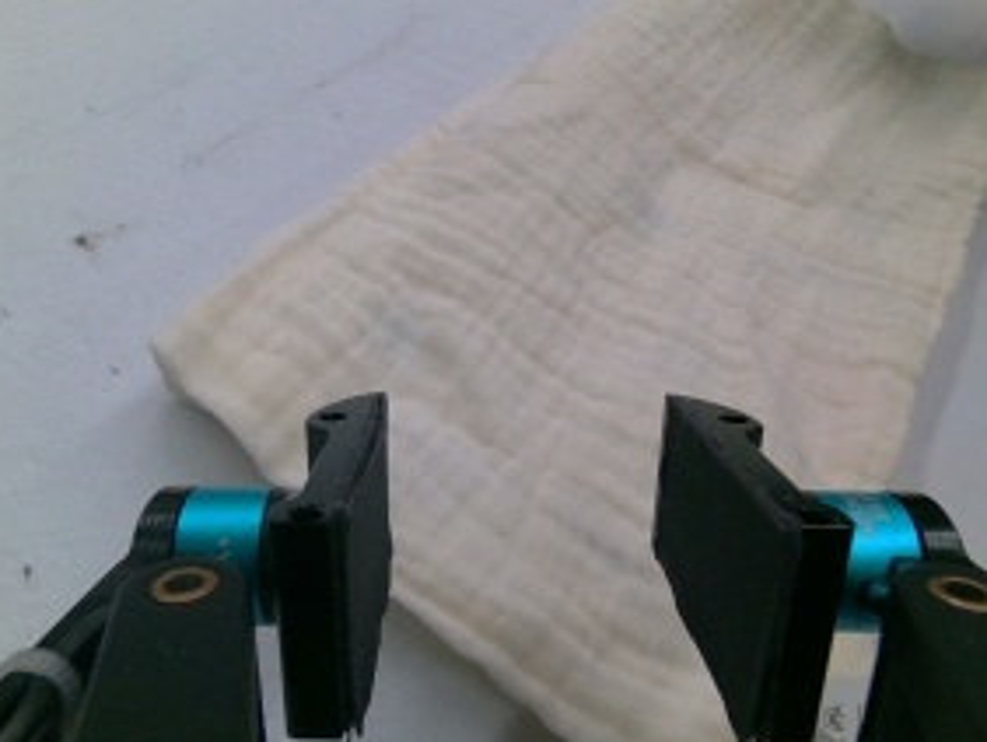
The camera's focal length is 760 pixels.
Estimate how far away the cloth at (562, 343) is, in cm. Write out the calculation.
Real span ≈ 14.7 cm
Edges: (277, 245), (892, 458)
Apparent span = √((892 − 277)² + (458 − 245)²) = 651 px
Depth = focal length × real span ÷ apparent span = 760 × 14.7 ÷ 651 = 17.2 cm
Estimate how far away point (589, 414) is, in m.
0.171
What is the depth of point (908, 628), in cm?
6.5
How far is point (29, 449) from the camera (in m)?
0.150
